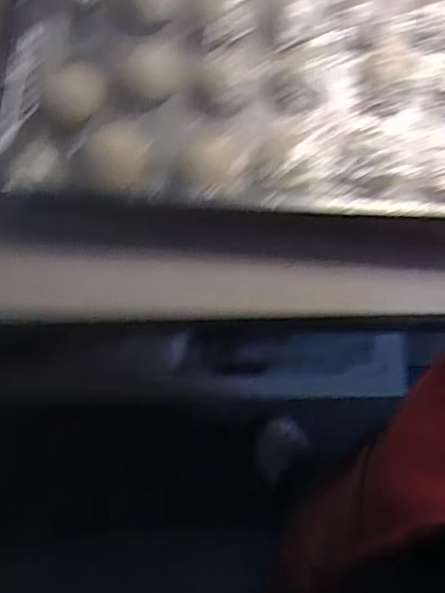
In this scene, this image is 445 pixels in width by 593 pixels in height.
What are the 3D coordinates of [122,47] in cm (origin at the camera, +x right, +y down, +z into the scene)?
(-10.8, -27.2, 71.2)

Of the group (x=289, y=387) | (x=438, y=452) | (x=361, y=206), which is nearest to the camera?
(x=438, y=452)

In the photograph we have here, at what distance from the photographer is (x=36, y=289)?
65.0 centimetres

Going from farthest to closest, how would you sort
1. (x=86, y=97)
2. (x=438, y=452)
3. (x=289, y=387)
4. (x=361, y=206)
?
(x=289, y=387) > (x=86, y=97) > (x=361, y=206) > (x=438, y=452)

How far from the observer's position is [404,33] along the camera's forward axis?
68.6 centimetres

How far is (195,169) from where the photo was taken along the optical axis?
2.107 ft

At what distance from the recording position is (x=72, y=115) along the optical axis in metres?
0.676

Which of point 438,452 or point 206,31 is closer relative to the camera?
point 438,452

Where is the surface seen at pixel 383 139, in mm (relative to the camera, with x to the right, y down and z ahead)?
(164, -160, 653)

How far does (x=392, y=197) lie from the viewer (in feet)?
2.035

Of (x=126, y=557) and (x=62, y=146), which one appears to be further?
(x=126, y=557)

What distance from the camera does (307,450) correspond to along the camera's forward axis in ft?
4.407

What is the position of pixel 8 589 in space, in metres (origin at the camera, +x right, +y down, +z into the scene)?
(-0.408, 0.557, 1.272)

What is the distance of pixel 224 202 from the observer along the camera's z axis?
62.2 cm

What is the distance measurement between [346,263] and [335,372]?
62.8cm

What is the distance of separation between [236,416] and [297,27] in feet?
2.889

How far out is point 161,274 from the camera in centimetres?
65.3

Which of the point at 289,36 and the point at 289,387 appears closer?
the point at 289,36

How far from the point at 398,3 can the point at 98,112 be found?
0.345 metres

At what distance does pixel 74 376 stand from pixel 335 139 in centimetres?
77.2

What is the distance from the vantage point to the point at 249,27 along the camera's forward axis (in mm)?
688

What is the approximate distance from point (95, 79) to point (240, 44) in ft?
0.518

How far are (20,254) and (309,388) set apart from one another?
72.7 cm
